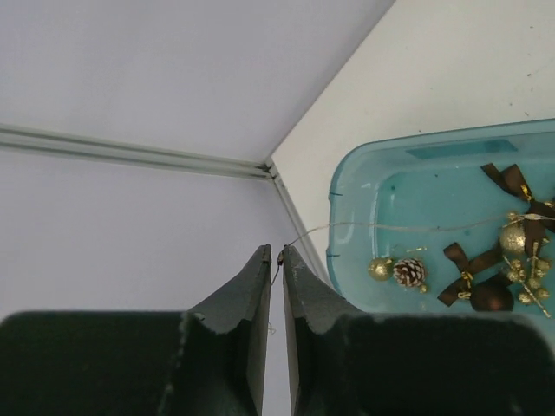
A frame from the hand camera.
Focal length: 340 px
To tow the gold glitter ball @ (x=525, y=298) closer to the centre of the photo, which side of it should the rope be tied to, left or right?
left
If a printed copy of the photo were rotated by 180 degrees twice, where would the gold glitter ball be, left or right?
right
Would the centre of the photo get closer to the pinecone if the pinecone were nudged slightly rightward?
no
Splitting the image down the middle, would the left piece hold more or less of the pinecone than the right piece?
less
